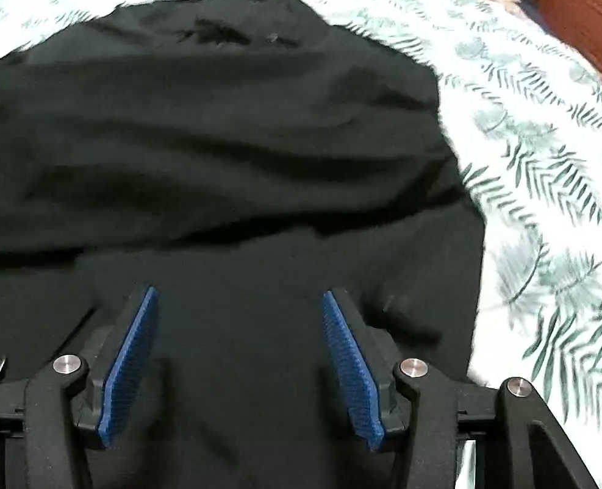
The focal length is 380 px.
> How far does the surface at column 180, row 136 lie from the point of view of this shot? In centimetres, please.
About 20.8 cm.
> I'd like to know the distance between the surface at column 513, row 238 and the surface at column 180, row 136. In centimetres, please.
It's about 25.4 cm.
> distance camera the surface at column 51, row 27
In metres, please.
0.356 m from the camera.
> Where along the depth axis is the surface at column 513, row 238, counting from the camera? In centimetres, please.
Depth: 26.4 cm.
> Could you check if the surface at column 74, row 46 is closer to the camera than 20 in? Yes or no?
Yes
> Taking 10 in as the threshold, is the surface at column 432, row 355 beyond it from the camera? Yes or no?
No
